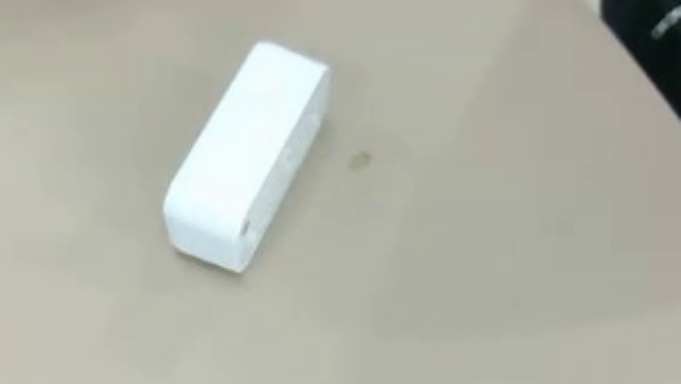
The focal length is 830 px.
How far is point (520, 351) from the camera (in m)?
0.490
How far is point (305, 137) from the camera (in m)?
0.511
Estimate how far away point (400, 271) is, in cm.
51.1
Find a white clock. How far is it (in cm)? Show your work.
Position in the image: (246, 155)
Edges: (192, 256), (299, 55)
Apparent span = √((299 - 192)² + (256 - 55)²) = 228 px
Actual span ≈ 13.7 cm
Depth = focal length × actual span / apparent span = 830 × 13.7 / 228 = 49.9 cm
